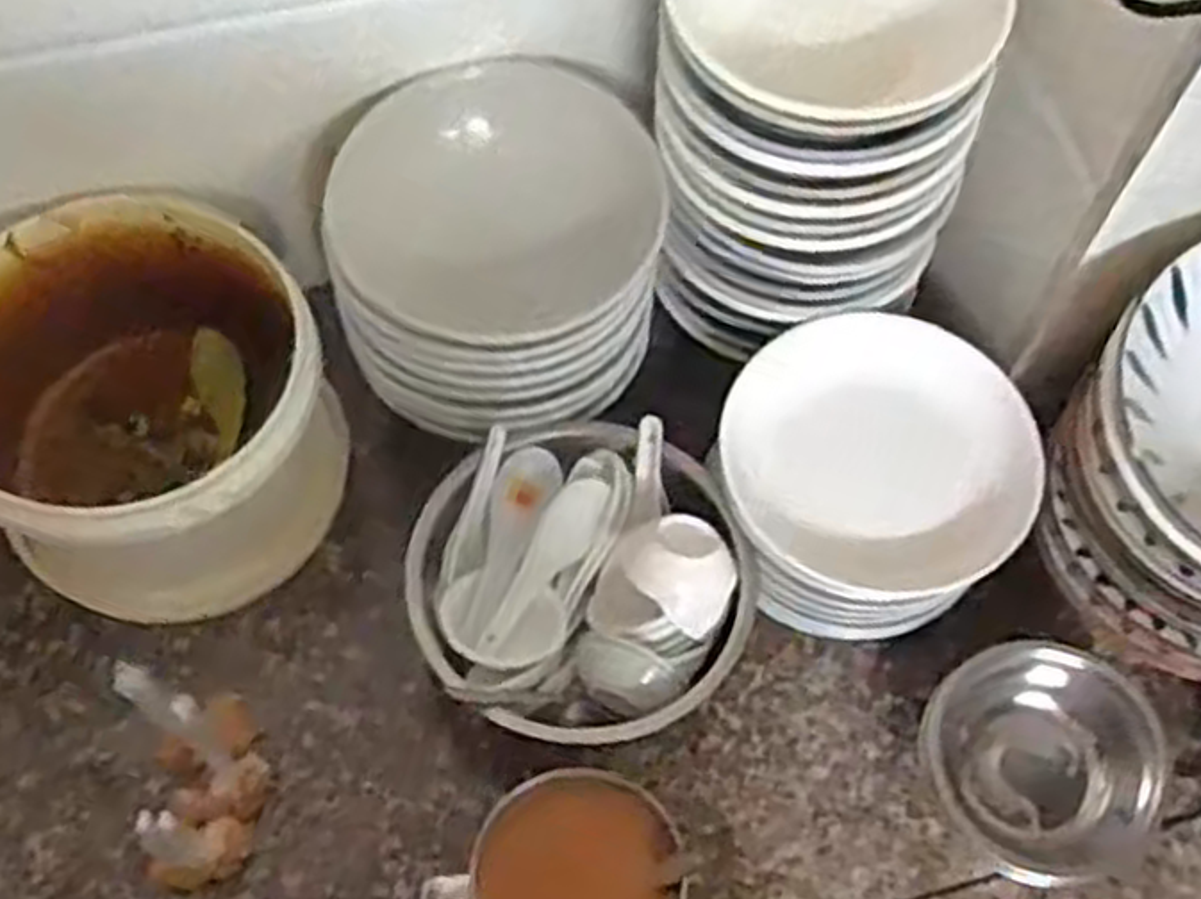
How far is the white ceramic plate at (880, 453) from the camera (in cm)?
70.1
